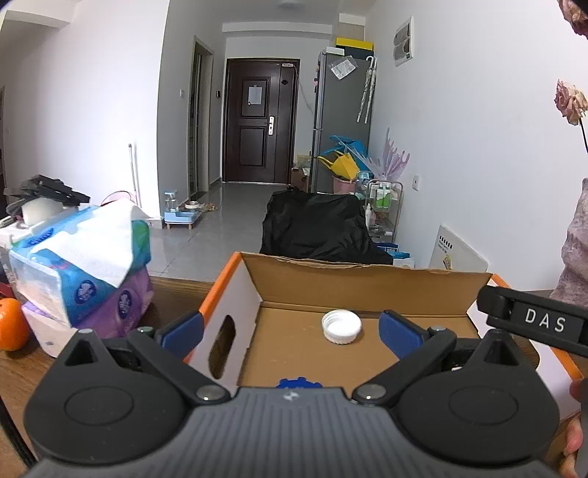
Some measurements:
more distant of point <140, 43> / point <208, 32>: point <208, 32>
more distant of point <165, 134> / point <411, 225>: point <165, 134>
more distant of point <438, 59> / point <214, 170>: point <214, 170>
distance camera to point <253, 138>: 4.26 metres
